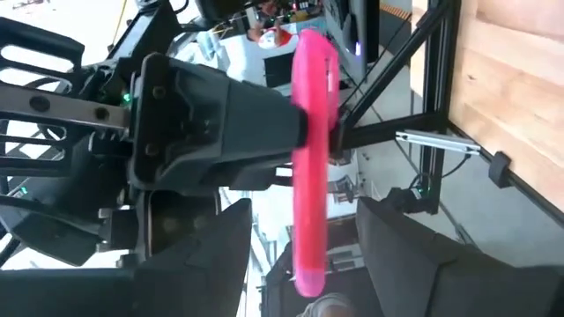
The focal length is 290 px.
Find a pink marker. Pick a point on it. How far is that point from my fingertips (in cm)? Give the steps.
Where the fingertips would meet: pixel (307, 209), depth ≈ 10.9 cm
Pink marker: pixel (315, 56), depth ≈ 9.1 cm
Forward = object depth − fingertip depth = 9.1 − 10.9 = -1.8 cm
Right of the fingertips ≈ 0.1 cm
Down from the fingertips ≈ -5.2 cm
Total distance = √(forward² + right² + down²) = √((-1.8)² + 0.1² + (-5.2)²) = 5.5 cm
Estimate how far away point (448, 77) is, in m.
0.54
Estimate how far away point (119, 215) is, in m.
0.16
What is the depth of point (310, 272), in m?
0.09
